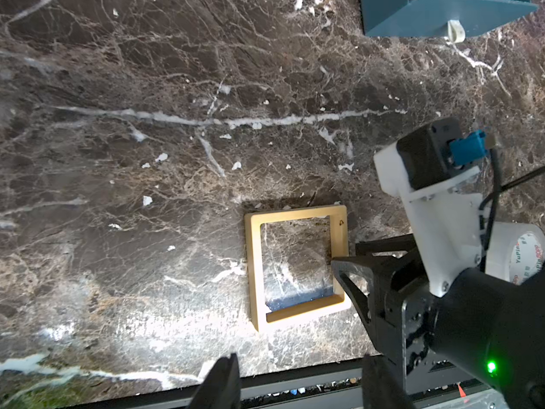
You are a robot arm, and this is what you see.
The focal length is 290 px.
Which is farther from the spot the photo was taken from, point (62, 252) or point (413, 305)?
Answer:
point (62, 252)
Find the distance between point (422, 384) and the camera. A rough figure will do.
Answer:
about 12 inches
Which one is closer up, point (206, 94) or point (41, 179)?
Answer:
point (41, 179)
